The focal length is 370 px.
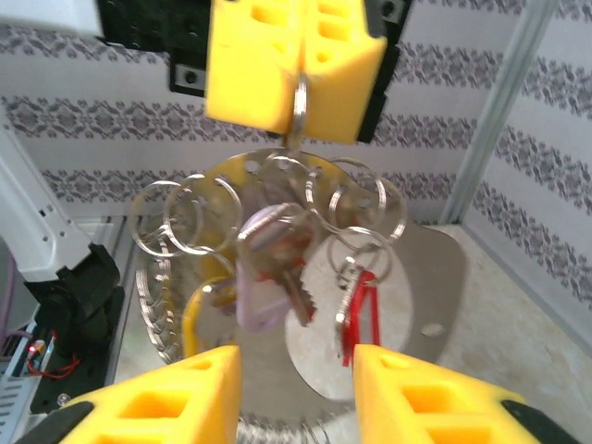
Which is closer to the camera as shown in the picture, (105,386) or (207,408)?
(207,408)

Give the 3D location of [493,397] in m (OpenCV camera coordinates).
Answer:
(0.035, 0.031, 0.064)

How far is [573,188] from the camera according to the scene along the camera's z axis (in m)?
0.64

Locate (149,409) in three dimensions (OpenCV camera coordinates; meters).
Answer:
(-0.029, 0.036, 0.072)

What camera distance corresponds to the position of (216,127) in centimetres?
68.5

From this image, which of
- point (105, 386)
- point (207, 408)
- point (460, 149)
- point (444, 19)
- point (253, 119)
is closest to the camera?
point (207, 408)

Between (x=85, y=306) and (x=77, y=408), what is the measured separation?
0.41 meters

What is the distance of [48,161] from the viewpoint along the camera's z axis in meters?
0.66

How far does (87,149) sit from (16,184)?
0.34 meters

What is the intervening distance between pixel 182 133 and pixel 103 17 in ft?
1.53

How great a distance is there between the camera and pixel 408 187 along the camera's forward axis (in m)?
0.86

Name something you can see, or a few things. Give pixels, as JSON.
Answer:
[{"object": "lilac-headed key", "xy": [265, 278]}]

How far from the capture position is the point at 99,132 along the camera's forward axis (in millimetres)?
647

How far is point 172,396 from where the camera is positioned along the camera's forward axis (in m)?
0.07

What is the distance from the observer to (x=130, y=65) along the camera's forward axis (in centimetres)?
59.6

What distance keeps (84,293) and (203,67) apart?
1.139 feet

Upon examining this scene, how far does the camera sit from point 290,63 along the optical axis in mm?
90

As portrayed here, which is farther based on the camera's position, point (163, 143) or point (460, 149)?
point (460, 149)
